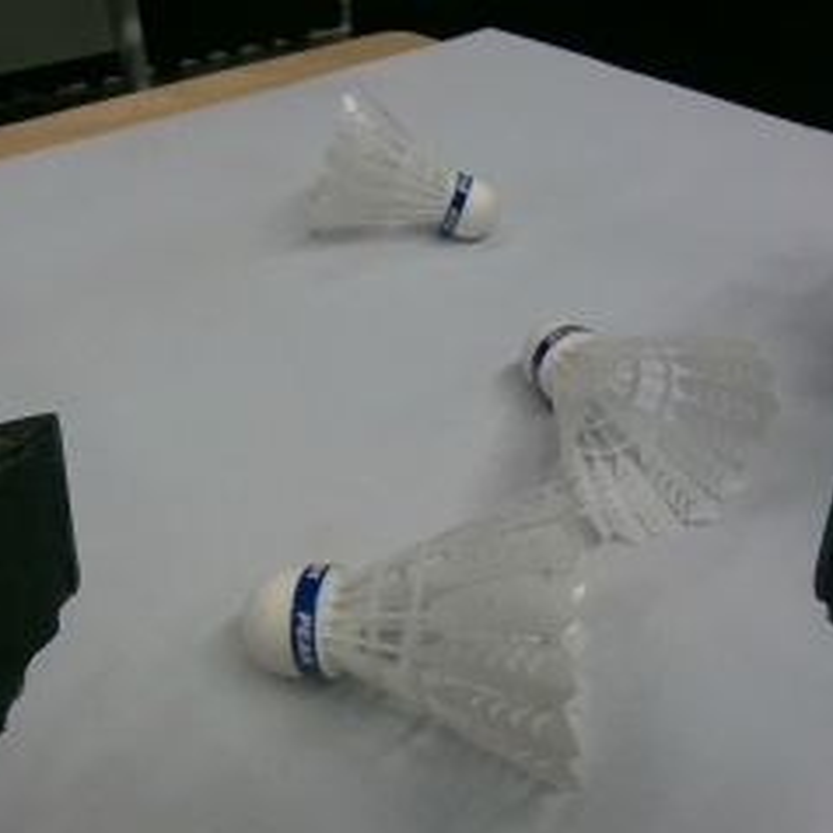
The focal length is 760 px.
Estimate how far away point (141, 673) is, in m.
0.18
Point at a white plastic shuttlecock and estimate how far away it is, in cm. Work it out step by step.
Position in the image: (638, 477)
Edges: (636, 539), (654, 337)
Size in the image = √((654 - 636)² + (539 - 337)²) = 203 px
True size ≈ 5.9 cm
Distance = focal length · true size / size in the image = 760 · 5.9 / 203 = 22.1 cm
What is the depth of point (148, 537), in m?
0.21
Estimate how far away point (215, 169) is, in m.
0.39
